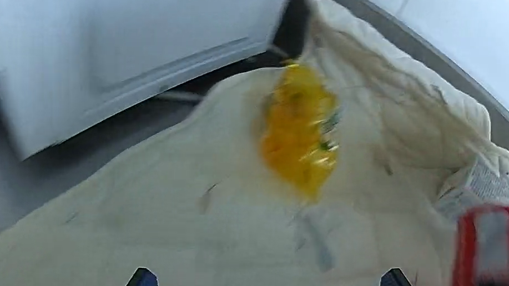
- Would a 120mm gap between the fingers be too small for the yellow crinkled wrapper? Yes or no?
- No
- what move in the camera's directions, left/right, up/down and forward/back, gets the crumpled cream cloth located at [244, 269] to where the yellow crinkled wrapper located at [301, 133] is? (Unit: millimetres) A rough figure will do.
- Right: 42mm, up: 99mm, forward: 35mm
